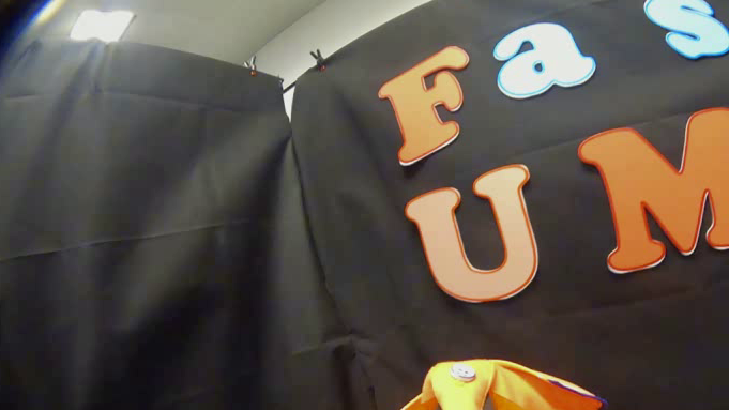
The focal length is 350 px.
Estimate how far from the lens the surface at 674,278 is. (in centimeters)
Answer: 45.7 cm
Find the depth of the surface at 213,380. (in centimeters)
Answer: 66.6 cm
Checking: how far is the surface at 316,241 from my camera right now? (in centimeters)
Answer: 103.2 cm
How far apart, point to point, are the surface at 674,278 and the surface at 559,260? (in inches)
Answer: 9.9 in
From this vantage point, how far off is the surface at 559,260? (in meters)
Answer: 0.632 m
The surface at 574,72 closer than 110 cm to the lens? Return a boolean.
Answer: true
